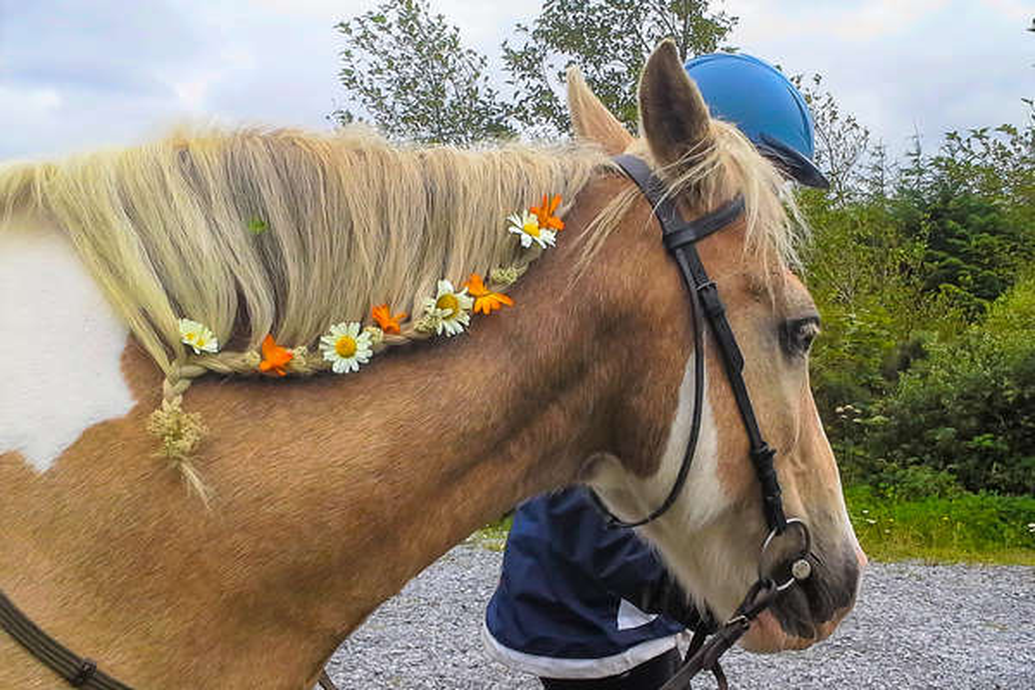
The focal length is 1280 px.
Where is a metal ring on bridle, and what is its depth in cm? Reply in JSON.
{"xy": [799, 561], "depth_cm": 128.6}
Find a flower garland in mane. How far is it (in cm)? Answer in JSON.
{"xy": [349, 337], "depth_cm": 107.5}
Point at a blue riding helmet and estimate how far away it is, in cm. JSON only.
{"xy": [761, 109], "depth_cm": 157.5}
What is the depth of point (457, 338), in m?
1.12
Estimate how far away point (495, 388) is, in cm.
113.4
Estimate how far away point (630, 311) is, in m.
1.17
